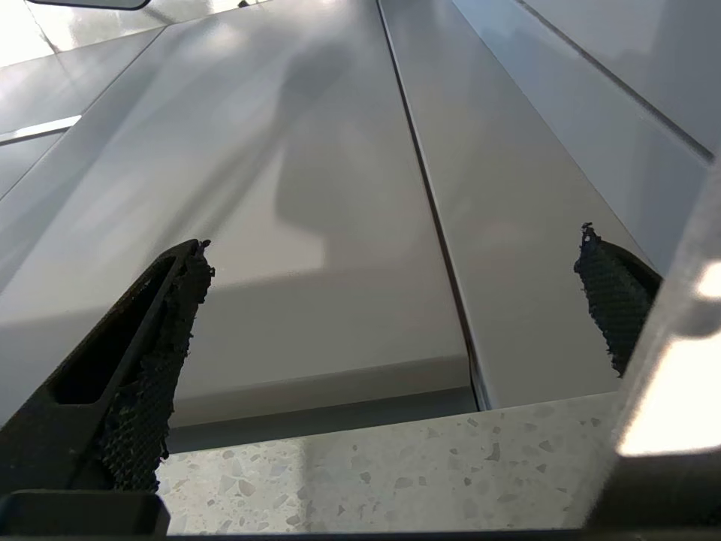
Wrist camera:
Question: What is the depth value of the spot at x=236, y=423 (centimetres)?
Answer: 19.6 centimetres.

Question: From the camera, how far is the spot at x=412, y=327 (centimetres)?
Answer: 20.6 centimetres.

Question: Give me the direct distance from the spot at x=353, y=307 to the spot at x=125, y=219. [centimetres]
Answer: 18.4 centimetres.

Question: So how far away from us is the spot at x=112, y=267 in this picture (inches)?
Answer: 10.9 inches.

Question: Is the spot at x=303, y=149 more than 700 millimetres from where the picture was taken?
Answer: No.

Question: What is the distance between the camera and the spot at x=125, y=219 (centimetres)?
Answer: 31.3 centimetres.

